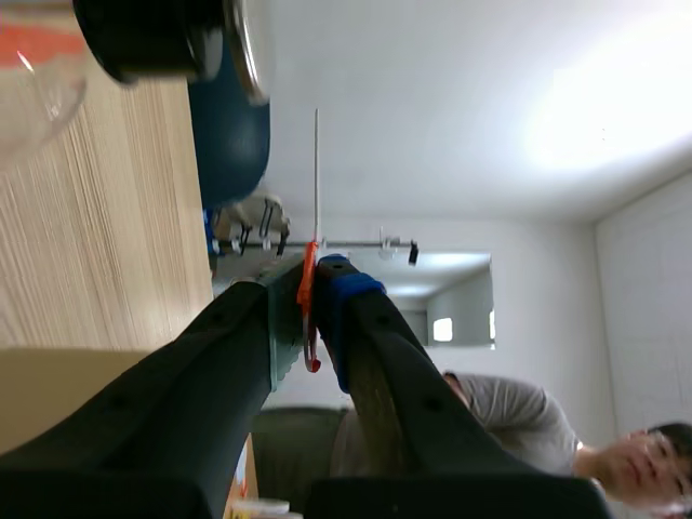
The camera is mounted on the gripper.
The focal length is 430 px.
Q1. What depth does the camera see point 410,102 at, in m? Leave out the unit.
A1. 1.462

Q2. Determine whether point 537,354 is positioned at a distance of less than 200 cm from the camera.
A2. no

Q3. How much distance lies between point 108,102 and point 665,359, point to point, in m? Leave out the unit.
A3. 2.486

